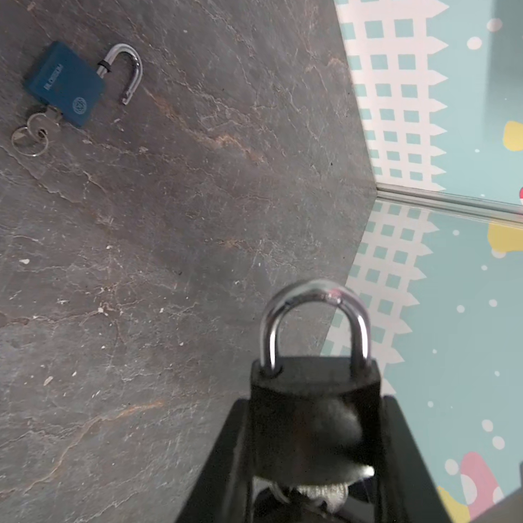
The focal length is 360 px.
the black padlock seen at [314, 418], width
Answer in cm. My estimate is 3.1 cm.
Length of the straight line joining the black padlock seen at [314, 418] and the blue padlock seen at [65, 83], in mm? Close to 246 mm.
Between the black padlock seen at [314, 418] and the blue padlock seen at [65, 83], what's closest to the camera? Pretty sure it's the black padlock.
